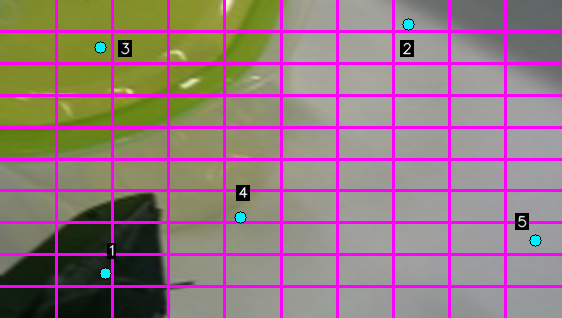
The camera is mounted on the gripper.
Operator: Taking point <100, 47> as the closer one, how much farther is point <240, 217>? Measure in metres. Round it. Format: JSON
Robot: {"estimate_m": 0.03}
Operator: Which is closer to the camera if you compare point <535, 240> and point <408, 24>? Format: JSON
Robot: {"estimate": "point <535, 240>"}
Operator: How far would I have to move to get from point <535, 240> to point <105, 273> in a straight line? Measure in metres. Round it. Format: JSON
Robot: {"estimate_m": 0.11}
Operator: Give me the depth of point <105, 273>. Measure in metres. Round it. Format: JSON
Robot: {"estimate_m": 0.08}
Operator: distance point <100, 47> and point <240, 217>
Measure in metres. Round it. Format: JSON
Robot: {"estimate_m": 0.06}
